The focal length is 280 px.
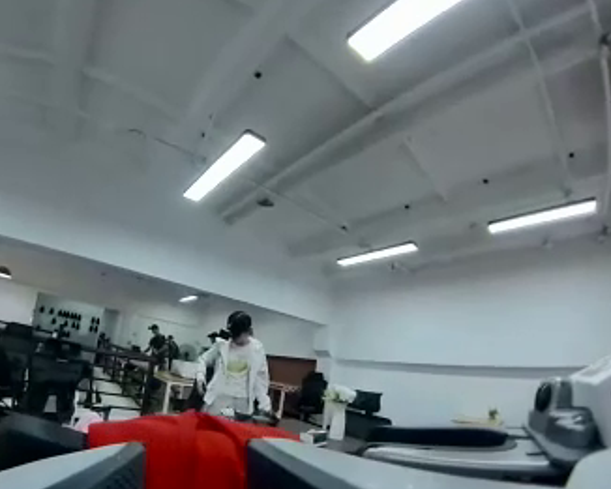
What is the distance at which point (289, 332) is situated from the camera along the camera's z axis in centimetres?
605.5

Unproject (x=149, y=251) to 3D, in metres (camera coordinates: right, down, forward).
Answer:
(-2.203, 0.041, 3.656)

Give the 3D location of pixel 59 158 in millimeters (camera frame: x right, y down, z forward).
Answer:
(-3283, -1442, 3000)

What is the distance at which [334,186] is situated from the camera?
4043 mm

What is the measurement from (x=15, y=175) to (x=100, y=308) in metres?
3.676

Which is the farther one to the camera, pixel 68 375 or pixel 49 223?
pixel 49 223

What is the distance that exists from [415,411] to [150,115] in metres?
5.809

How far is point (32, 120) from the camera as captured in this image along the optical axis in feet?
8.233

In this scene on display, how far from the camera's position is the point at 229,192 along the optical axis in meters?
4.204

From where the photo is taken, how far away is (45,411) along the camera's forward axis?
53.24 inches

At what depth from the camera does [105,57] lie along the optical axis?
2.202 m

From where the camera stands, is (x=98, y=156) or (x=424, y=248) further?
(x=424, y=248)

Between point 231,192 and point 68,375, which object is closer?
point 68,375

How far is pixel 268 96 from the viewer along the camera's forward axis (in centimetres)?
290.2

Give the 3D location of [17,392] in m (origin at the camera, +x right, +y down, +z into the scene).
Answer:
(-2.773, 1.420, 1.560)

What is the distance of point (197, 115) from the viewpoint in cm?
291.4

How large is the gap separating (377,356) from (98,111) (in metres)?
5.789

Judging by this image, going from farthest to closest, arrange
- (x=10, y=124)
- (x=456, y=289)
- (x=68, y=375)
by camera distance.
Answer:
(x=456, y=289), (x=10, y=124), (x=68, y=375)

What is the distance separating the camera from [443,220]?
4002 mm

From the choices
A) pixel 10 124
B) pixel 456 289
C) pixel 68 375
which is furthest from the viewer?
pixel 456 289

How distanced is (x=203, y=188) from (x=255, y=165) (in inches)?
47.72

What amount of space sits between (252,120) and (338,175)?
1290mm

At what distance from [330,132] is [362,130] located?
1.171 ft
